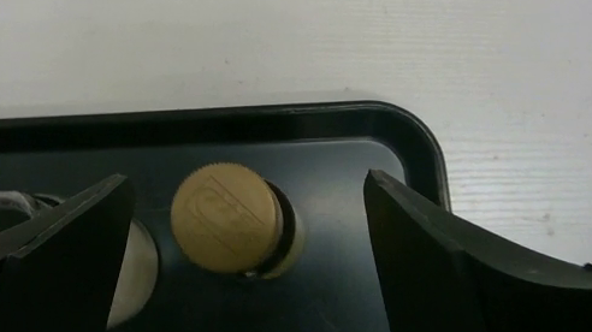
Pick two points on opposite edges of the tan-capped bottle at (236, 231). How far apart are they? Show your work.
Actual span ≈ 2.7 cm
Edges: (231, 273), (244, 167)
Apparent span = √((244 − 231)² + (273 − 167)²) = 107 px
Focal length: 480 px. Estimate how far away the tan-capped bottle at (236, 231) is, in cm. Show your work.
Depth = focal length × actual span / apparent span = 480 × 2.7 / 107 = 12.1 cm
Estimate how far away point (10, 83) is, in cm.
30.2
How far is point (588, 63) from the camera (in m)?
0.282
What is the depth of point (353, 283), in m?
0.257
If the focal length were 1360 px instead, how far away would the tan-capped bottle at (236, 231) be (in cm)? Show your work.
Depth = focal length × actual span / apparent span = 1360 × 2.7 / 107 = 34.3 cm
